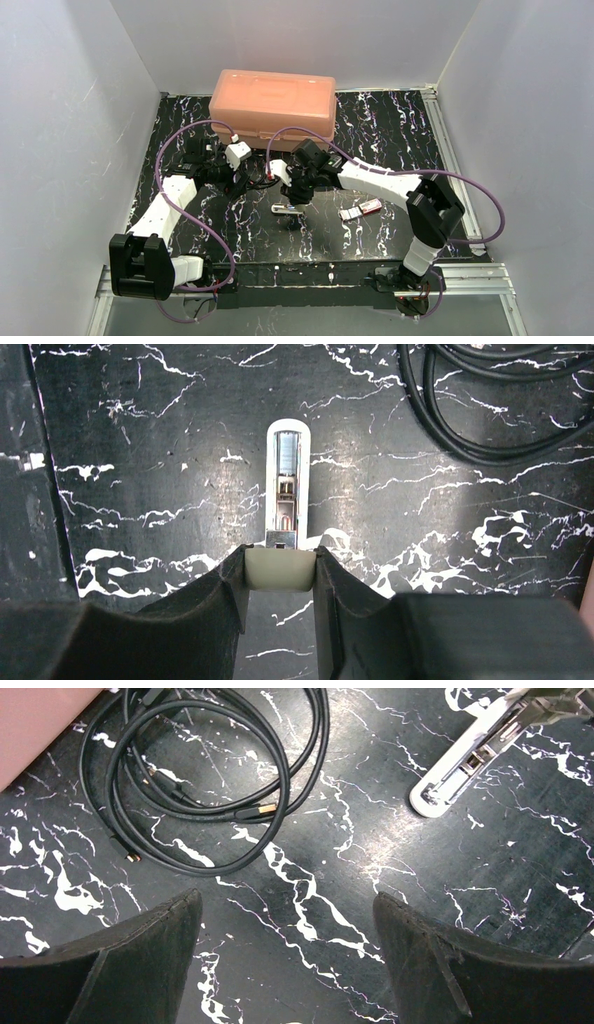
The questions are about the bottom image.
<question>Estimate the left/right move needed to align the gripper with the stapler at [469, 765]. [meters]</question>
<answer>0.134 metres right to line up with the stapler at [469, 765].</answer>
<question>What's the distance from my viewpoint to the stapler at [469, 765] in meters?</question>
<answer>About 0.222 metres from the camera.</answer>
